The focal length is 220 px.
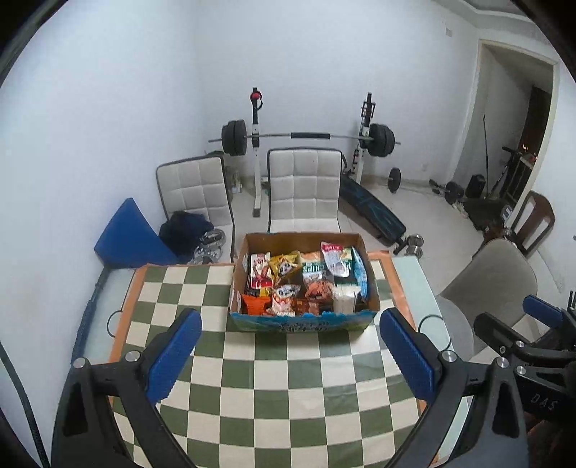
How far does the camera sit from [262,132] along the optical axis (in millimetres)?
1945

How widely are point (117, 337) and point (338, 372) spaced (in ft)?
2.05

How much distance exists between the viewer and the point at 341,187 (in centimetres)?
192.3

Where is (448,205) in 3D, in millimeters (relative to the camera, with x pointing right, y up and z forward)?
(1972, 483, 2206)

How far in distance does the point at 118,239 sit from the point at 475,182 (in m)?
3.70

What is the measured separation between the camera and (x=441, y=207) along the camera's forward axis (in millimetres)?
2159

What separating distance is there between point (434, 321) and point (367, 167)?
84.01 inches

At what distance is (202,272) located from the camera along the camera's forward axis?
0.65m

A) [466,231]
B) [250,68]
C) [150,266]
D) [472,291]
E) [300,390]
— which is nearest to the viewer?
[300,390]

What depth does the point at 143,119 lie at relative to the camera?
0.79 m

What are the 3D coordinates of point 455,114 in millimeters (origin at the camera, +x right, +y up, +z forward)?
(1977, 1549, 1727)

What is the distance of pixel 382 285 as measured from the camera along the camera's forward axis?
617 millimetres

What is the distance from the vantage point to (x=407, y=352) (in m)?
0.08

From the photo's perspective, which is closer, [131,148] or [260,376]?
[260,376]

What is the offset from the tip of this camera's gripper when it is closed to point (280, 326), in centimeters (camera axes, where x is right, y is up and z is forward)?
(-2.0, -15.3, 35.2)

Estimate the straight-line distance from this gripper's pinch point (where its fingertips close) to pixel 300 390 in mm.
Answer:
413

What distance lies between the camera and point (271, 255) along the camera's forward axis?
65.7cm

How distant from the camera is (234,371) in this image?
0.45 meters

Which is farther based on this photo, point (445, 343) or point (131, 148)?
point (131, 148)

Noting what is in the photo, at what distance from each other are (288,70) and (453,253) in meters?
2.26

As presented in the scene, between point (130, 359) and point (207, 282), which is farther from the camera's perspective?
point (207, 282)

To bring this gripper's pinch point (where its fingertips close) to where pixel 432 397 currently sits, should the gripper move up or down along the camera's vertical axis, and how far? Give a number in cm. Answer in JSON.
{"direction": "down", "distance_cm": 2.3}

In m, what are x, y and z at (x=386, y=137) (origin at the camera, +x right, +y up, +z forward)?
(0.812, 0.904, 1.581)

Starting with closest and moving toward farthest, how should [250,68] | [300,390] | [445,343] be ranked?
[300,390]
[445,343]
[250,68]

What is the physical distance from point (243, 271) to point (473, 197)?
334.9 centimetres

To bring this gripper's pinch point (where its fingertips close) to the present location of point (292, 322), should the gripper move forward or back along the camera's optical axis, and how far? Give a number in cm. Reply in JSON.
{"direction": "forward", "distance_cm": 32.9}

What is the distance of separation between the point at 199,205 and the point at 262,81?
134.6 cm
